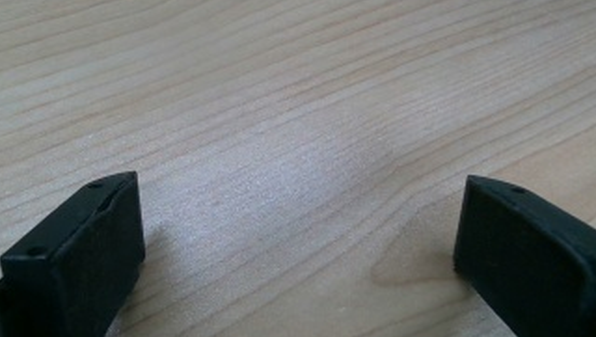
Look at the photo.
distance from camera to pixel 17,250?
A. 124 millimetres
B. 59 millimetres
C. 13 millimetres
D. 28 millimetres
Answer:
B.
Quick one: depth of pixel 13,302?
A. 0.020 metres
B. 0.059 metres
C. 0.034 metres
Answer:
B.
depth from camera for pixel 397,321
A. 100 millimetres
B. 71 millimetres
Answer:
A.
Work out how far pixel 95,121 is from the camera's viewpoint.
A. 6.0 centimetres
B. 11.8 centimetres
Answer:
B.
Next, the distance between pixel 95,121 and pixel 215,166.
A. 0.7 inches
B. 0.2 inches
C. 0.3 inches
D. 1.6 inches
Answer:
D.
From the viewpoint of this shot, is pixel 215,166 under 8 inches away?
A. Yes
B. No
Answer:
A.
